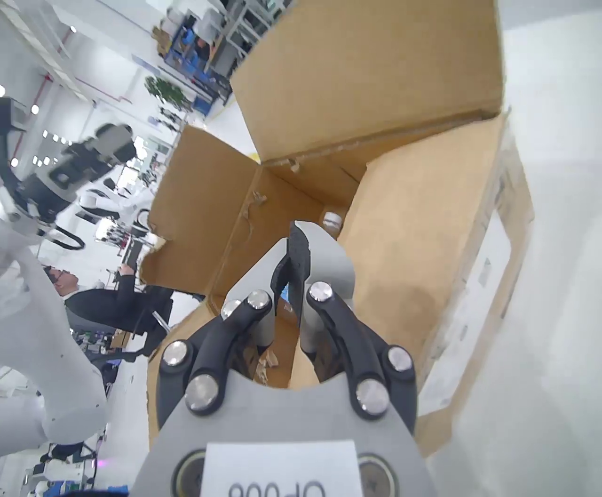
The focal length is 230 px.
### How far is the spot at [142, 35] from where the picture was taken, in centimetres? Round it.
About 404 cm

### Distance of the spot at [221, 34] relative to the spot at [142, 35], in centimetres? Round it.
About 161 cm

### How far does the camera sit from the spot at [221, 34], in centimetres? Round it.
About 391 cm

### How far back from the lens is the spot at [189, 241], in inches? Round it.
About 12 in

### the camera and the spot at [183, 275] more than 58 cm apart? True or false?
False

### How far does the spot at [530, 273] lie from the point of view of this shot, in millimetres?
About 192 mm

